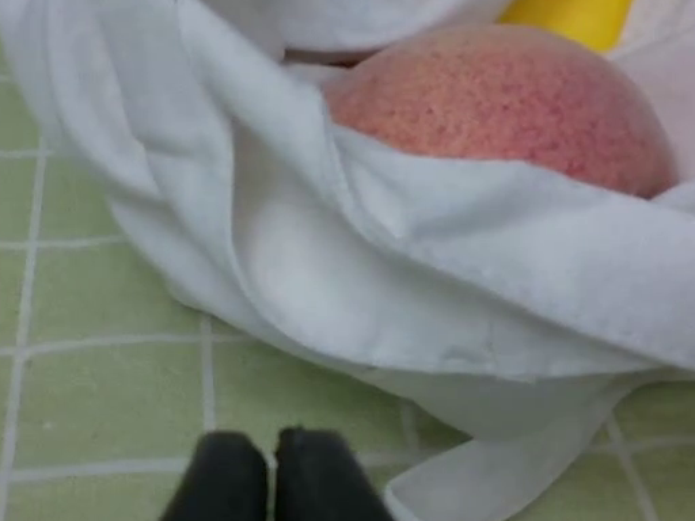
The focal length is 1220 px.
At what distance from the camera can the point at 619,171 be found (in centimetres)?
23.9

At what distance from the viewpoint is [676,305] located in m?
0.211

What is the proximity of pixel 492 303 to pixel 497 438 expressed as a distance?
6.5 cm

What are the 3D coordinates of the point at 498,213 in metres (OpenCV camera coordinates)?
(0.026, -0.008, 0.211)

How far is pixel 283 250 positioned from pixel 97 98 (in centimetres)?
5.4

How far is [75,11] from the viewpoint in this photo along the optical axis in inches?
9.71

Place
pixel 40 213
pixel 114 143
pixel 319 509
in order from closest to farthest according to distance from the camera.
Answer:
1. pixel 319 509
2. pixel 114 143
3. pixel 40 213

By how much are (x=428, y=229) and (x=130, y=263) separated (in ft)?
0.451

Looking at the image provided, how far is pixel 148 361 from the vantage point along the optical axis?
0.997 feet

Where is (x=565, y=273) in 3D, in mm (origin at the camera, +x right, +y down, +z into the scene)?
(37, 2, 212)

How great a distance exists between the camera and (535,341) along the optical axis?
224mm

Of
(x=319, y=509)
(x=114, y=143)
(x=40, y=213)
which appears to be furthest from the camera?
(x=40, y=213)

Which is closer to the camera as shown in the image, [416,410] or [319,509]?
[319,509]

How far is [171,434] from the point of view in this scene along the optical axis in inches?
11.34

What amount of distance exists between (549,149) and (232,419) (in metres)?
0.106

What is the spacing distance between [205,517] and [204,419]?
198 mm

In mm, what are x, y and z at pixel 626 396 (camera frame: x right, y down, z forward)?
(66, 33, 302)

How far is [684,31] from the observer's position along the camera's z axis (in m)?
0.275

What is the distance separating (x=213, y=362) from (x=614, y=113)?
11.8cm

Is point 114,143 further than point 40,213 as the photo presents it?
No

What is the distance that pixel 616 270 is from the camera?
0.691 ft

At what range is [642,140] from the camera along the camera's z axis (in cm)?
24.8

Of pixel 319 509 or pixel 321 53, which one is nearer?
pixel 319 509
